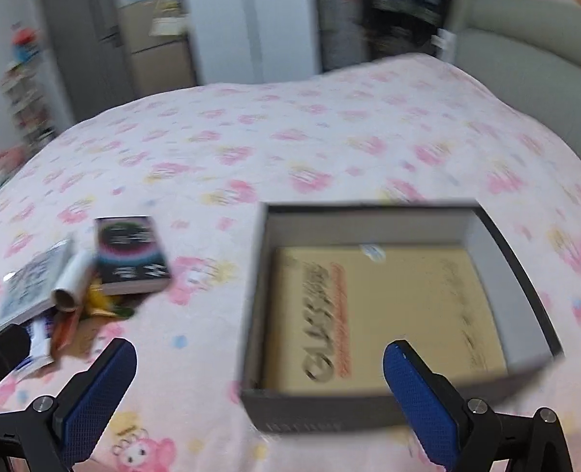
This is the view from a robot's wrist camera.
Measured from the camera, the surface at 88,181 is 62 centimetres away.
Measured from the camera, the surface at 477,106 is 74 centimetres away.
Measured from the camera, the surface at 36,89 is 161 centimetres away.
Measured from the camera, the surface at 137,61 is 168 centimetres away.
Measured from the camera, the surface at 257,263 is 30 centimetres away.
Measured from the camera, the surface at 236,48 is 163 centimetres away.
